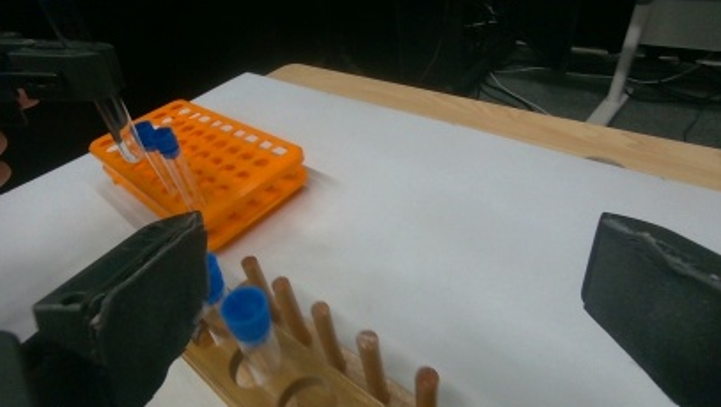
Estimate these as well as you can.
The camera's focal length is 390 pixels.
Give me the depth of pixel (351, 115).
0.49 metres
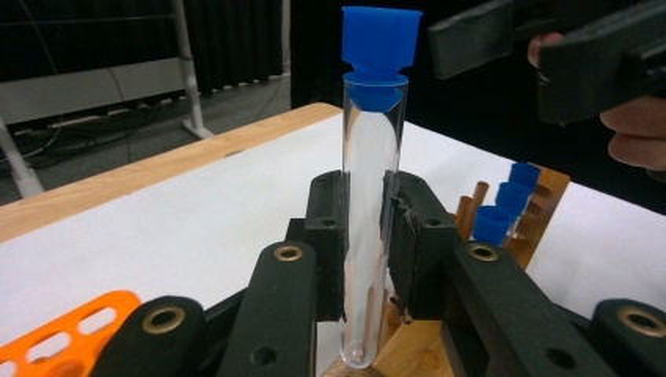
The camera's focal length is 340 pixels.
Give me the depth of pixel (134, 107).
2.01 metres
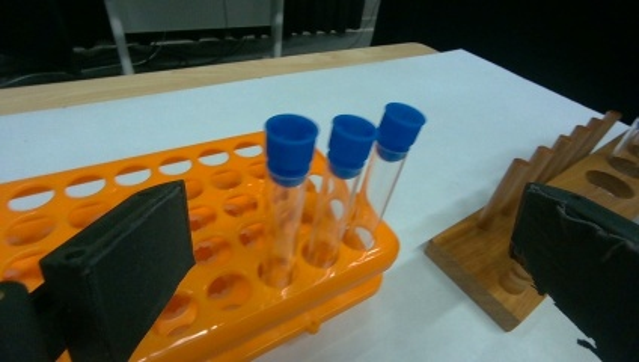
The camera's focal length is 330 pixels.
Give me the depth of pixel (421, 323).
0.19 metres
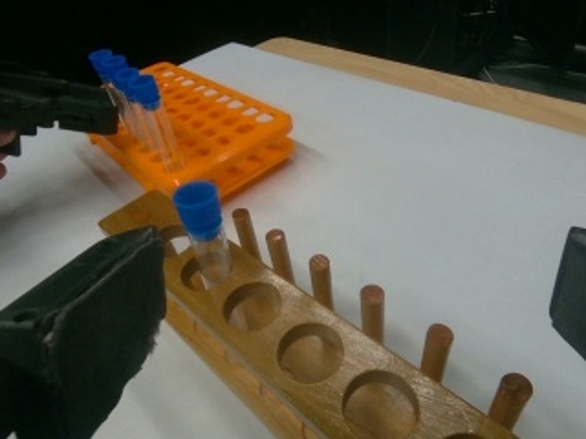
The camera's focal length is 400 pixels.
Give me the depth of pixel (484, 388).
0.20 metres
